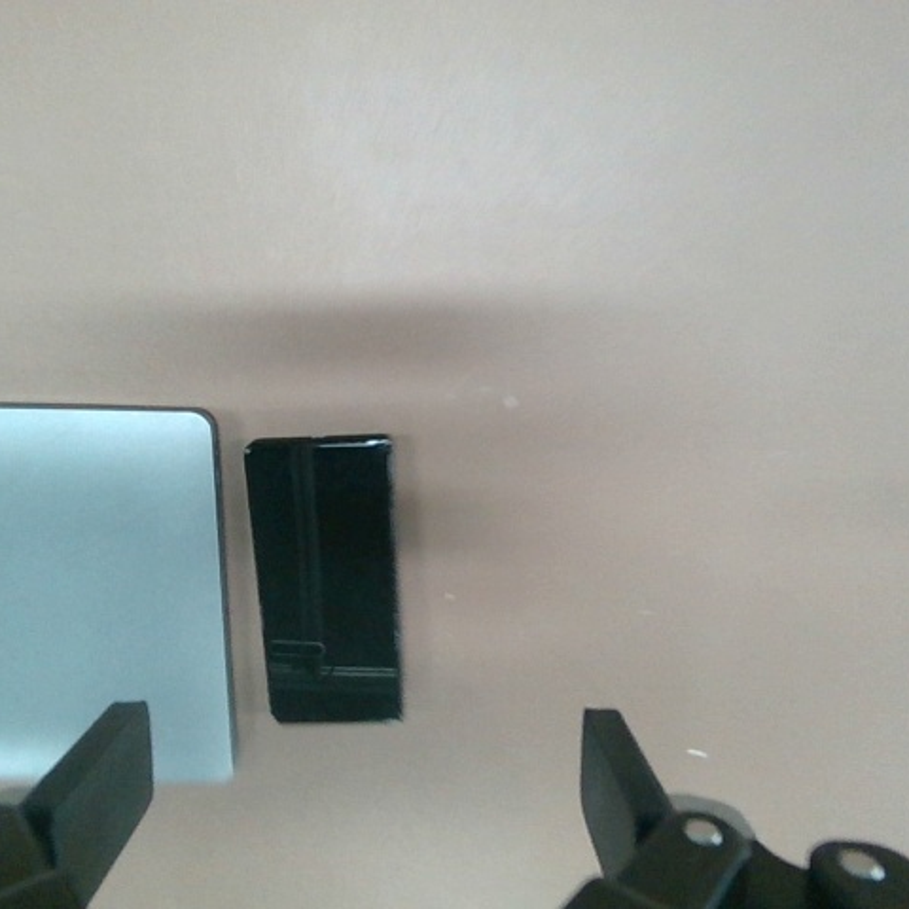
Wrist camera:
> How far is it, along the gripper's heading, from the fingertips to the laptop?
20.4 cm
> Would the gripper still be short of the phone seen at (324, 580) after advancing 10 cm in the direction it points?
yes
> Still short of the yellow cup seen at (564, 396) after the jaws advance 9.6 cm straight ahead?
yellow cup not visible
